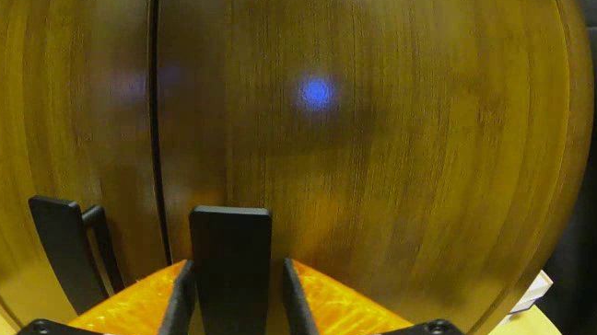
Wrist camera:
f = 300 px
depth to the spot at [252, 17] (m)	0.107
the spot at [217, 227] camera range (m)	0.116
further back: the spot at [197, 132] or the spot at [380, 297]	spot at [380, 297]
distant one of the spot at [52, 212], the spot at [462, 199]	spot at [462, 199]
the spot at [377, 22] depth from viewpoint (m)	0.111
